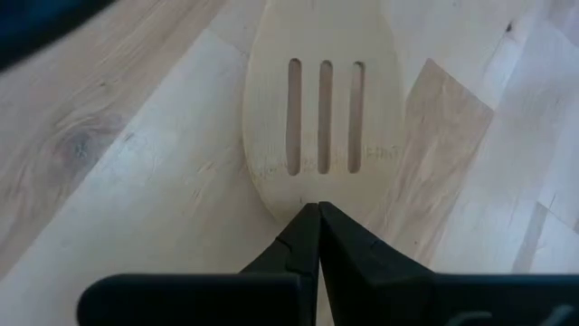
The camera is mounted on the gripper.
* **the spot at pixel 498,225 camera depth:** 11.9 cm
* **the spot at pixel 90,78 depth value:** 8.7 cm
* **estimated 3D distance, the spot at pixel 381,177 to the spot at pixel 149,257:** 8.2 cm
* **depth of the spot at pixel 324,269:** 8.9 cm
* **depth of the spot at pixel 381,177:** 10.8 cm
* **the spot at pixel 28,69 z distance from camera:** 8.4 cm
